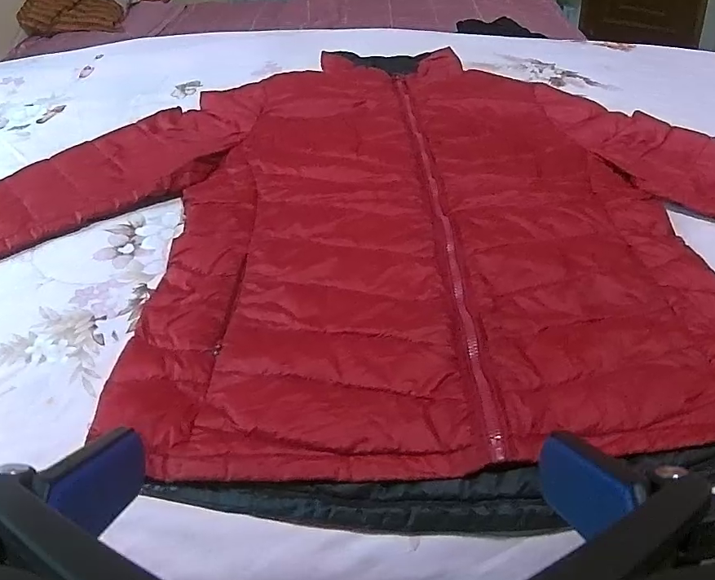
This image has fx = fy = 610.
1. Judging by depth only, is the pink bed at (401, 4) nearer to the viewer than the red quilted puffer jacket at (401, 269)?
no
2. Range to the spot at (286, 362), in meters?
0.415 m
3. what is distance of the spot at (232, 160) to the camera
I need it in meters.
0.628 m
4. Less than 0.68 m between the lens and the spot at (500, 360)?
yes
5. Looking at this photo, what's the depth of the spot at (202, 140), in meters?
0.648 m
